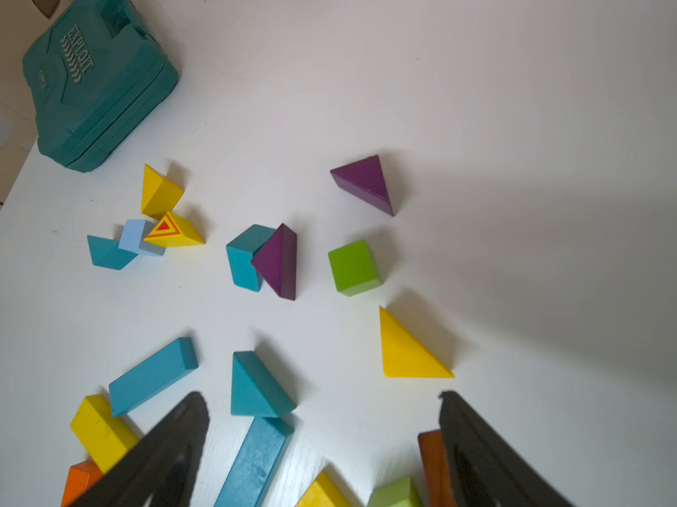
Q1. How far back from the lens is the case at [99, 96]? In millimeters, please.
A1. 317 millimeters

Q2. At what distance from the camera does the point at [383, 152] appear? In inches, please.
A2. 10.1 inches

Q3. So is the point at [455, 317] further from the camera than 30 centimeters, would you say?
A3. no

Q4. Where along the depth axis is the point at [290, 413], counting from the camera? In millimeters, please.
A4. 223 millimeters

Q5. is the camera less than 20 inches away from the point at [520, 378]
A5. yes

